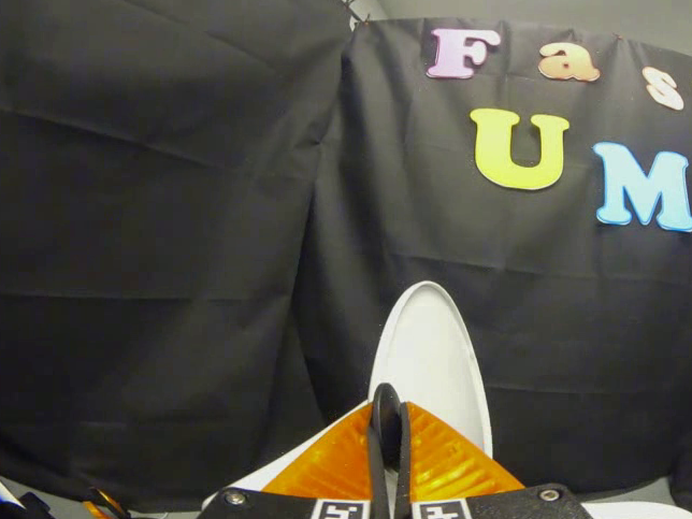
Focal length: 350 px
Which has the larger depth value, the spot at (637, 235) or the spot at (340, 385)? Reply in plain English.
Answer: It's the spot at (340, 385).
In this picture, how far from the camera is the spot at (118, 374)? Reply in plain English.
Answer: The camera is 63.1 centimeters from the spot at (118, 374).
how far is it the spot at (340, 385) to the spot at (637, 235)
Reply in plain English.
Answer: Roughly 106.6 centimeters in a straight line.
